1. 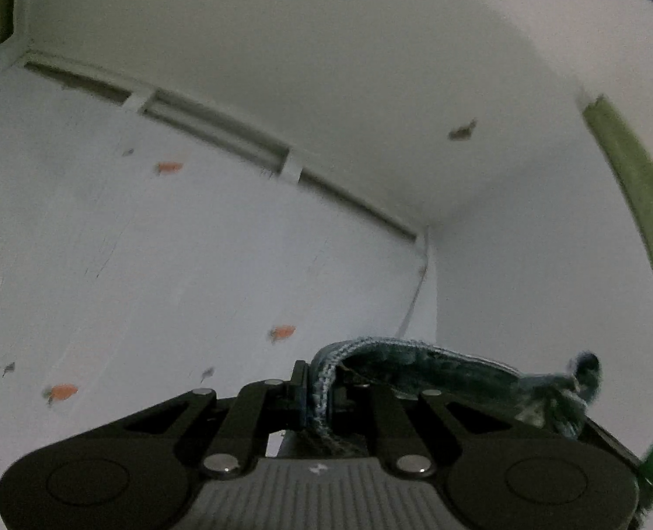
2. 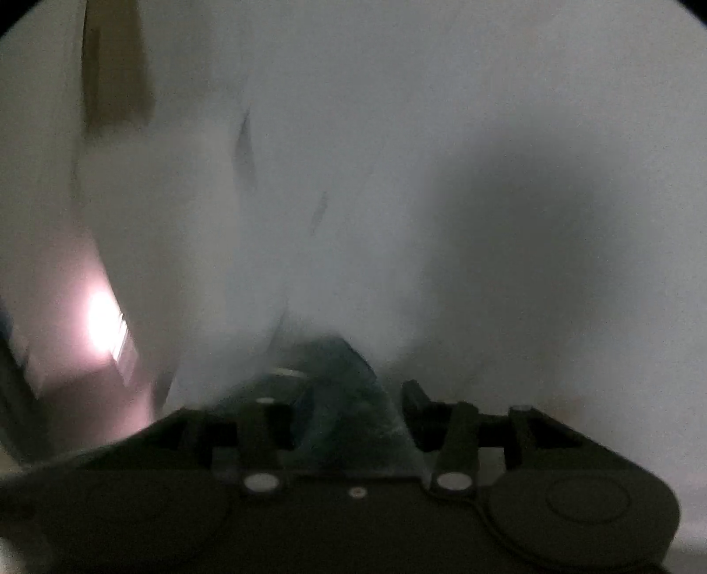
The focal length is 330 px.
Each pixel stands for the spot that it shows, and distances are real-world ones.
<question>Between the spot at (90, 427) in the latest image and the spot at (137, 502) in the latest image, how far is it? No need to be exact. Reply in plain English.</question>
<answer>Taking depth into account, the spot at (137, 502) in the latest image and the spot at (90, 427) in the latest image are 877 mm apart.</answer>
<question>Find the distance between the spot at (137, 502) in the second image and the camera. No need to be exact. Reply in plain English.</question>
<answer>The z-distance from the camera to the spot at (137, 502) in the second image is 41 mm.</answer>
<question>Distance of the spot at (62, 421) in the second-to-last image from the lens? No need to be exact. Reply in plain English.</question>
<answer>The estimated depth of the spot at (62, 421) in the second-to-last image from the camera is 379 mm.</answer>
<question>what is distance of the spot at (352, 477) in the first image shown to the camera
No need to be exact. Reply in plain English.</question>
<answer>From where the picture was taken, the spot at (352, 477) in the first image shown is about 55 mm away.</answer>
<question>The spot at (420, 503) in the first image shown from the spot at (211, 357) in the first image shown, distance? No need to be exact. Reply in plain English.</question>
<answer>In the real scene, the spot at (420, 503) in the first image shown and the spot at (211, 357) in the first image shown are separated by 639 mm, point to point.</answer>
